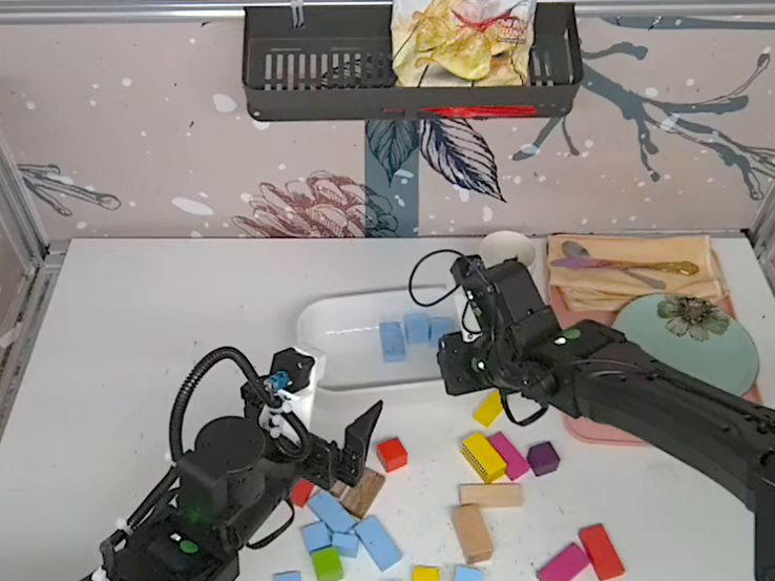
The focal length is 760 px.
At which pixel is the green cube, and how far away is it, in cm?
(327, 563), 88.1 cm
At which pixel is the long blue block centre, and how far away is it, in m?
(379, 543), 0.905 m
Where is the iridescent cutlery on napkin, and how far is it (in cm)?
(578, 254), 118.4 cm
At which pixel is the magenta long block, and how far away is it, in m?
(560, 568), 0.889 m
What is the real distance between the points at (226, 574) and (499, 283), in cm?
34.9
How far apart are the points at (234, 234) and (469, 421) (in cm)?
50.4
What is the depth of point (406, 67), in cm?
90.2
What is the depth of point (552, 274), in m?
1.154
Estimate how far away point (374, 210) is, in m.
1.232
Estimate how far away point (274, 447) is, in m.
0.696
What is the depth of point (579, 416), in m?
0.661
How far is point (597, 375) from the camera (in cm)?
63.0
